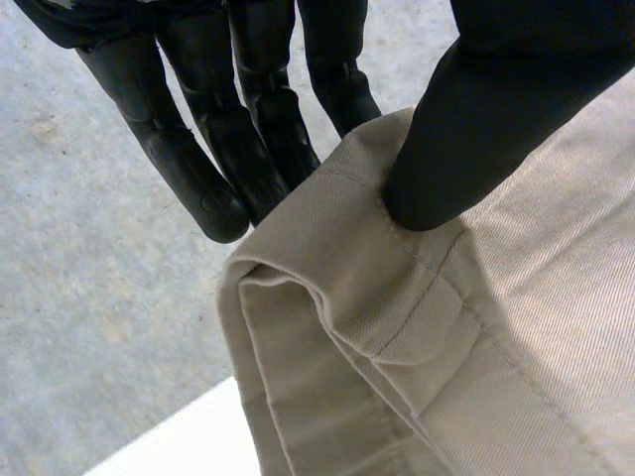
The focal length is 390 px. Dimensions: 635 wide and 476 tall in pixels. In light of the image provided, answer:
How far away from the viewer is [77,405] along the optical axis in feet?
1.660

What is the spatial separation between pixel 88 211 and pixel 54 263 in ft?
0.251

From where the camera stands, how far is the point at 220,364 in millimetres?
579

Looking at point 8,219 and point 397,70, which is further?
point 397,70

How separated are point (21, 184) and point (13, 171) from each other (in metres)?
0.018

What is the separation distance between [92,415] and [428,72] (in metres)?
0.737

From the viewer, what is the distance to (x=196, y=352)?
0.564 meters

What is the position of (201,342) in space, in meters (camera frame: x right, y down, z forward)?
(-0.170, 0.148, 0.566)

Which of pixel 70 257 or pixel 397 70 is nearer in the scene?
pixel 70 257

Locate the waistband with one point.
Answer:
(398, 297)

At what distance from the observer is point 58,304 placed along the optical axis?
0.490 meters

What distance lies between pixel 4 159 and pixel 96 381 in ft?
0.986

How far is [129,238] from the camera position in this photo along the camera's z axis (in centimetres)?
51.7

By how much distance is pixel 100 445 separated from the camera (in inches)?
20.51

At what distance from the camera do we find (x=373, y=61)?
0.635 metres

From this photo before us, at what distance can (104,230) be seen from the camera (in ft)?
1.657

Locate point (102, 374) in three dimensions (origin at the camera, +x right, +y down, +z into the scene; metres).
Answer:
(-0.288, 0.178, 0.515)
